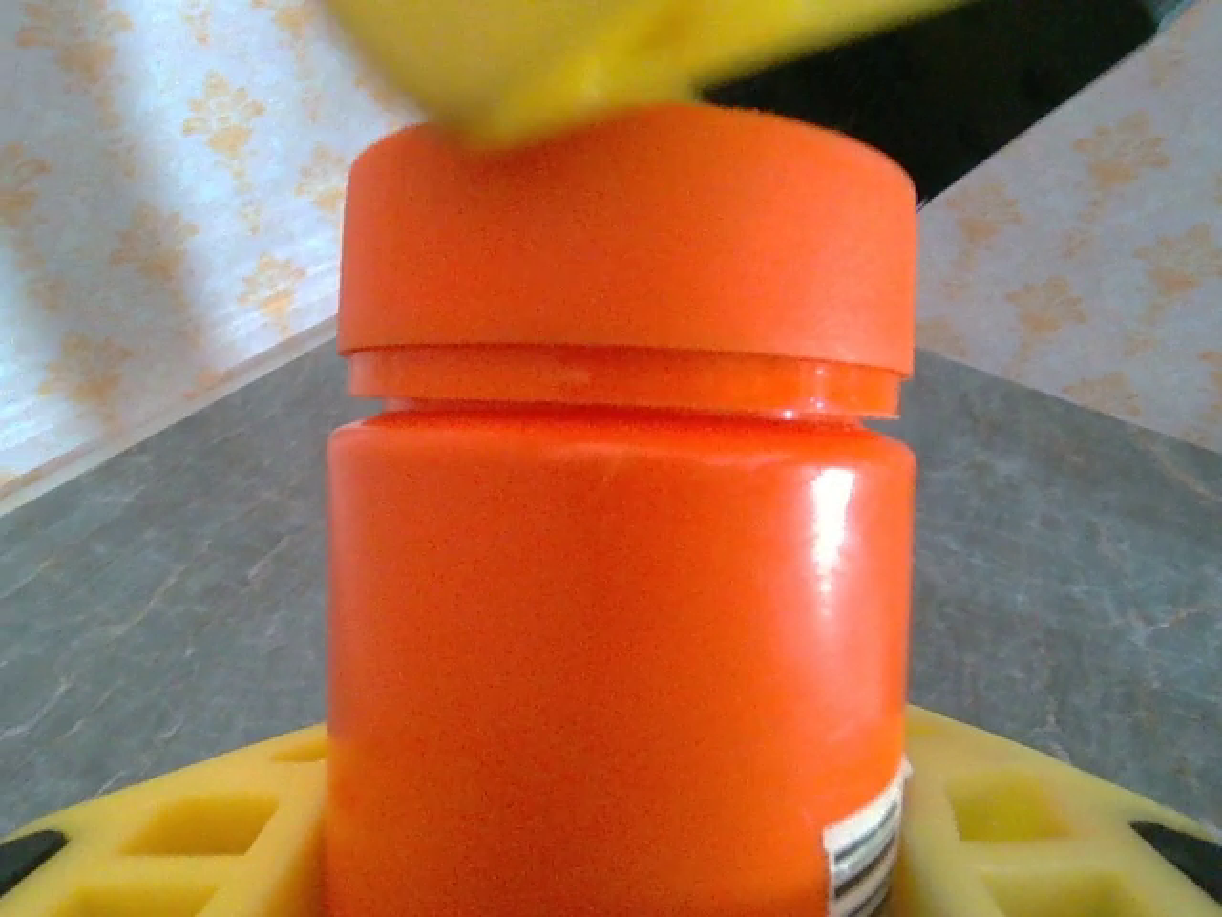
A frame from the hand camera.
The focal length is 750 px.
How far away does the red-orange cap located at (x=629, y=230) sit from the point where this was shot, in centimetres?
5.0
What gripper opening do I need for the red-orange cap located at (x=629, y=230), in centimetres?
1.5
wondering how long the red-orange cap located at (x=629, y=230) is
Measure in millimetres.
47
